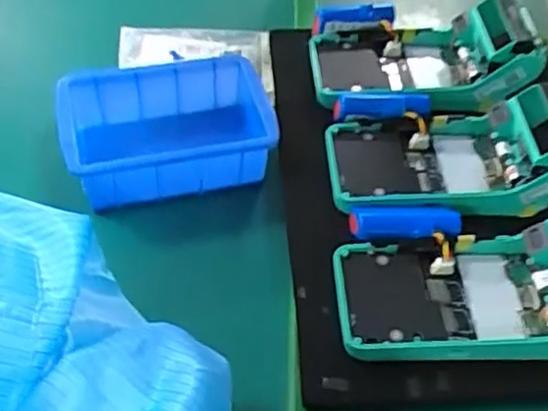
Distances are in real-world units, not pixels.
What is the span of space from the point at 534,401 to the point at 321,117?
23.9 centimetres

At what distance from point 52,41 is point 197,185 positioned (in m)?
0.431

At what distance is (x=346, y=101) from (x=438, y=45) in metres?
0.107

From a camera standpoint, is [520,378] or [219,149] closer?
[520,378]

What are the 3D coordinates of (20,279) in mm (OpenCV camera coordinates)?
(-94, 27, 246)

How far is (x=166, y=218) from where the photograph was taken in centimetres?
46.3

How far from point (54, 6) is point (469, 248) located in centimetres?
56.3

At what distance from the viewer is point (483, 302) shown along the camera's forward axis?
40.4cm

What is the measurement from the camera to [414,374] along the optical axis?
0.377 m

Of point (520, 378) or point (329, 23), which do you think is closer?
point (520, 378)

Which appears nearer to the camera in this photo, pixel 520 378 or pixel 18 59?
pixel 520 378

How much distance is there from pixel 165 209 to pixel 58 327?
225 millimetres

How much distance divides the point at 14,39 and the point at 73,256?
63.4 cm

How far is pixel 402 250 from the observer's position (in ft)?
1.359

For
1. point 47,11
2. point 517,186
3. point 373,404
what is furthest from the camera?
point 47,11

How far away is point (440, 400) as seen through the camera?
1.229 ft

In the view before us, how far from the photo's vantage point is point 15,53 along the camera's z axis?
818 mm

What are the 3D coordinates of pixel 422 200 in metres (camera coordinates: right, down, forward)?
(0.098, -0.004, 0.437)

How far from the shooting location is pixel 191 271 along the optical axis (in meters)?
0.442

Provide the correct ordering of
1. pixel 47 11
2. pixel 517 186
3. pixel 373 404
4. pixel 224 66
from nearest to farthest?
pixel 373 404, pixel 517 186, pixel 224 66, pixel 47 11

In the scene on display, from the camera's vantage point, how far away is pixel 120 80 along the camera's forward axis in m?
0.471

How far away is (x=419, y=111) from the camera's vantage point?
47.4 centimetres

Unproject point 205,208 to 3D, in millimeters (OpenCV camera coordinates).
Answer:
(-49, 2, 472)
